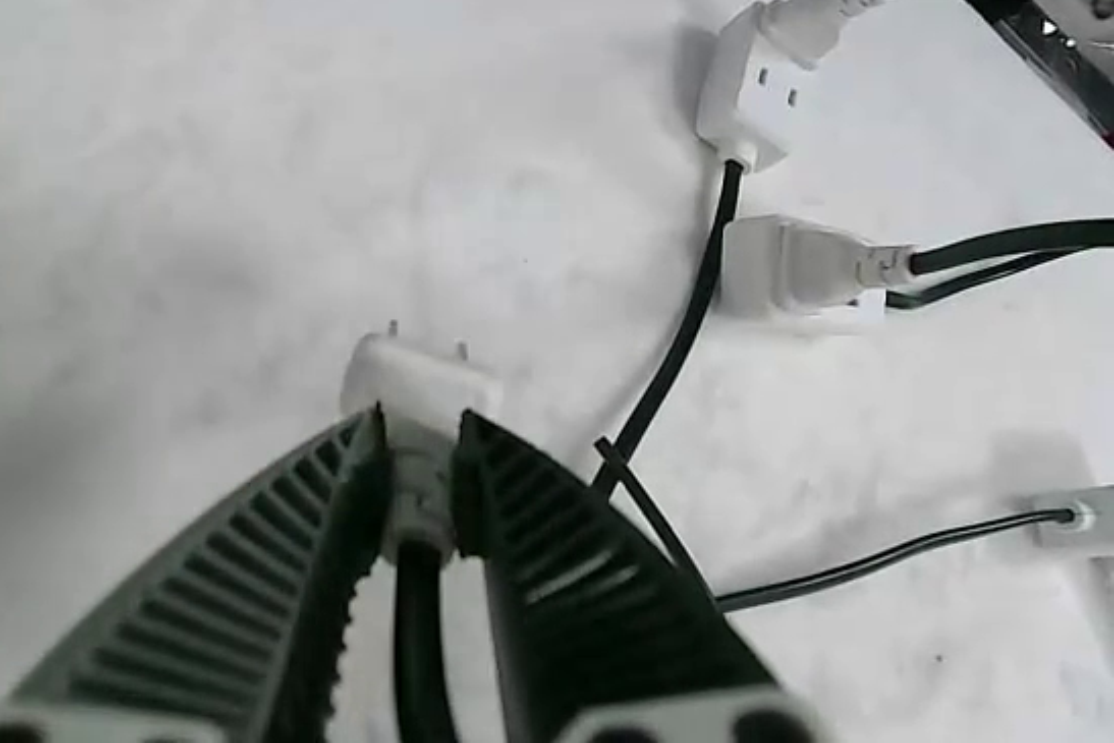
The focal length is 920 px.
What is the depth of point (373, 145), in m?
0.22
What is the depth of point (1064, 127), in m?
0.39
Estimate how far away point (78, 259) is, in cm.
17.8
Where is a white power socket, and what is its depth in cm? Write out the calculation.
Position in the image: (754, 100)
Edges: (710, 72), (807, 103)
Apparent span = sqrt((807 - 710)^2 + (103 - 72)^2) = 102 px
Physical span: about 3.0 cm
Depth = focal length * physical span / apparent span = 920 * 3.0 / 102 = 27.1 cm
